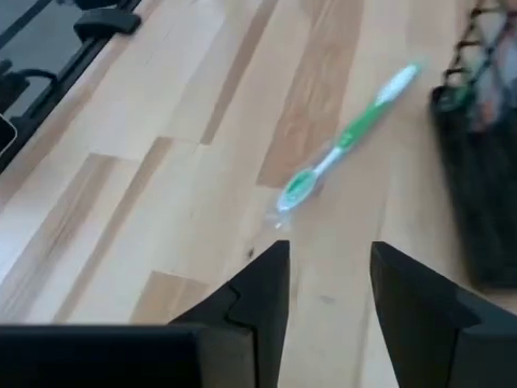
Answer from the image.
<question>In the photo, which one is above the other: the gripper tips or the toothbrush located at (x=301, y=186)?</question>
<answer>The toothbrush located at (x=301, y=186) appears above the gripper tips in the photo.</answer>
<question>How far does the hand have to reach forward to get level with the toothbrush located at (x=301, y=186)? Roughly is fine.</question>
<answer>That'd be 0.13 m.</answer>
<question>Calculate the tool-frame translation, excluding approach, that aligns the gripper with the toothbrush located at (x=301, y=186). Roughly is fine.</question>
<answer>Shift 0.01 m left and 0.02 m down.</answer>
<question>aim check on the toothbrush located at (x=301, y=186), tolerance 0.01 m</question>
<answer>nope</answer>
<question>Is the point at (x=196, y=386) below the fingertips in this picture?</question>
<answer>Yep.</answer>
